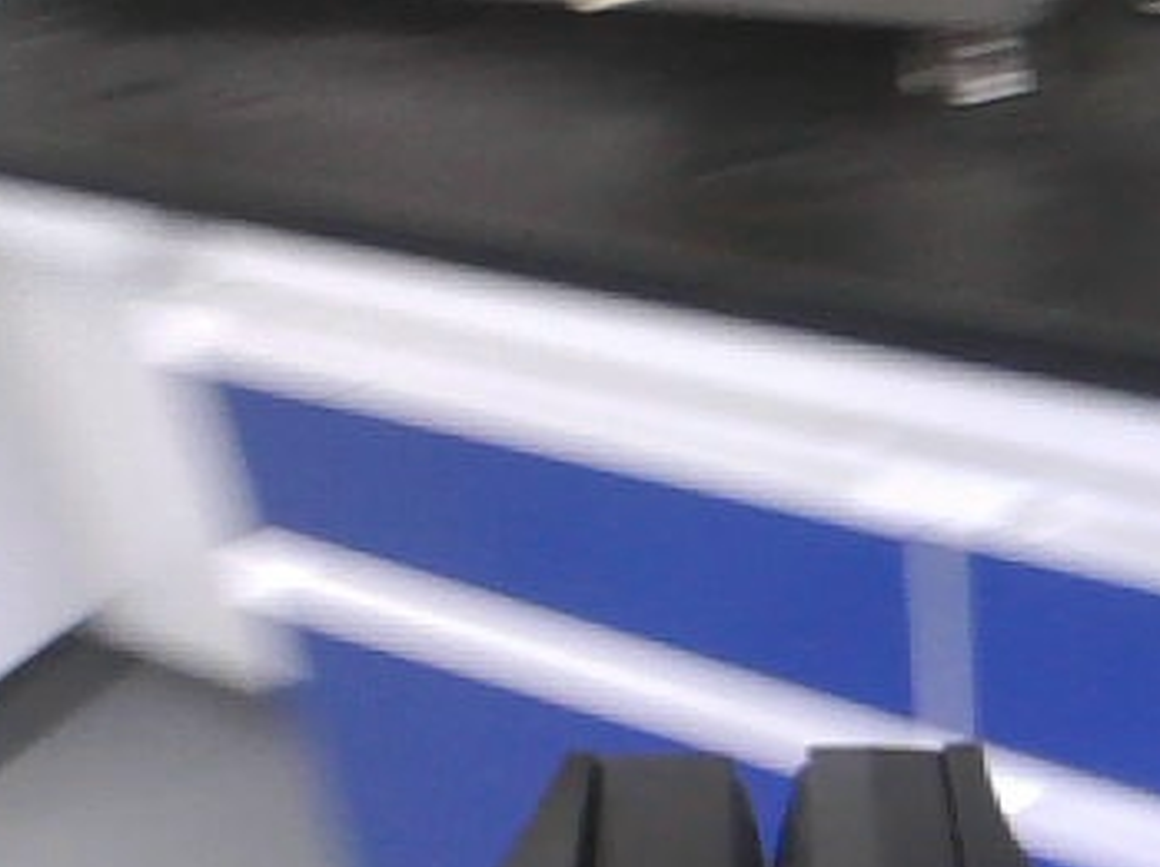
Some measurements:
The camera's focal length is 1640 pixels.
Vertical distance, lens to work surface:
25.1cm.
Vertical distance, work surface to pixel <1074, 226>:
0.0cm.
